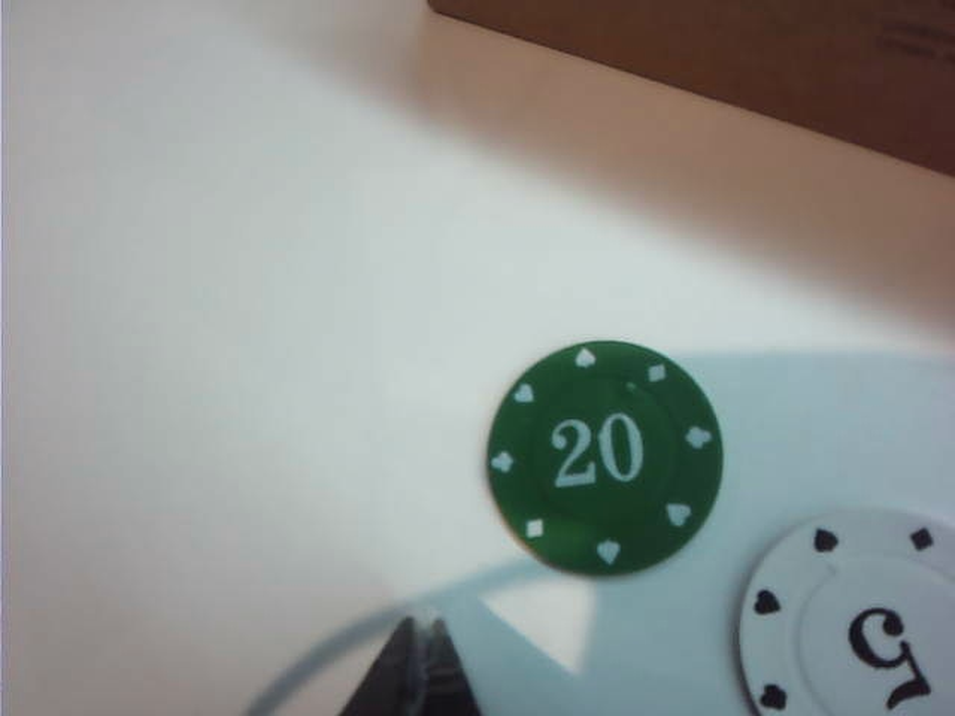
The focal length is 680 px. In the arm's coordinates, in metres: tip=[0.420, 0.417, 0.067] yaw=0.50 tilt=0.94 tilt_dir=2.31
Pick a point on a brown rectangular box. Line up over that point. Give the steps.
Brown rectangular box: pixel (857, 70)
Where the gripper would land: (469, 618)
Gap right in the picture ≈ 0.066 m
Gap up in the picture ≈ 0.079 m
Picture right, in the arm's axes = (cos(yaw), sin(yaw)) = (cos(0.50), sin(0.50)) = (0.878, 0.479)
Picture up, in the arm's axes = (-sin(yaw), cos(yaw)) = (-0.479, 0.878)
Move = gap right · picture right + gap up · picture up = 0.066 · (0.878, 0.479) + 0.079 · (-0.479, 0.878) = (0.020, 0.101) m
Target = tip + move = (0.420, 0.417) + (0.020, 0.101) = (0.440, 0.518) m
Distance to move = √(0.020² + 0.101²) = 0.103 m
Already lined up (within 0.02 m)? 0.103 ≥ 0.02, so no
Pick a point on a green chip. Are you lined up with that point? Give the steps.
Green chip: pixel (605, 448)
Where the gripper would land: (469, 618)
Gap right in the picture ≈ 0.024 m
Gap up in the picture ≈ 0.028 m
Picture right, in the arm's axes = (cos(yaw), sin(yaw)) = (cos(0.50), sin(0.50)) = (0.878, 0.479)
Picture up, in the arm's axes = (-sin(yaw), cos(yaw)) = (-0.479, 0.878)
Move = gap right · picture right + gap up · picture up = 0.024 · (0.878, 0.479) + 0.028 · (-0.479, 0.878) = (0.008, 0.036) m
Target = tip + move = (0.420, 0.417) + (0.008, 0.036) = (0.428, 0.453) m
Distance to move = √(0.008² + 0.036²) = 0.037 m
Lined up (within 0.02 m)? 0.037 ≥ 0.02, so no
